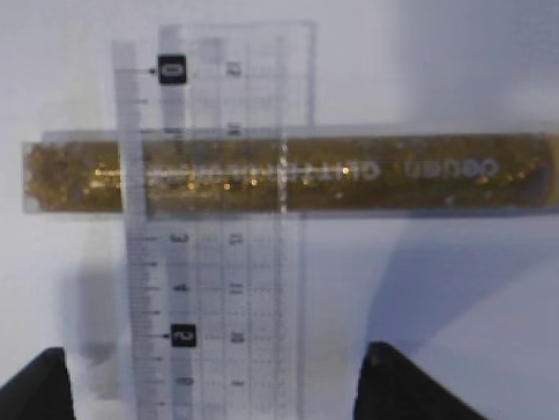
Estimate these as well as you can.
| the gold glue tube at (284,174) distance from fingertips | 4.3cm |
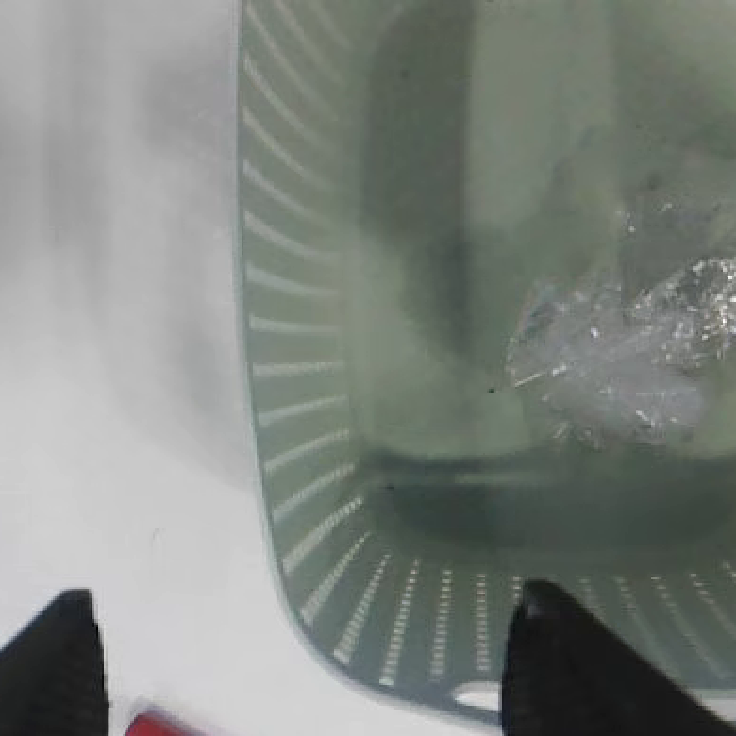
| the crumpled plastic sheet at (635,348) distance from fingertips | 18.7cm |
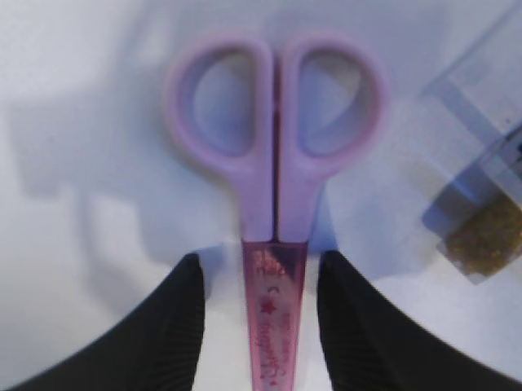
| the gold glitter glue stick at (477,239) distance from fingertips | 6.0cm |
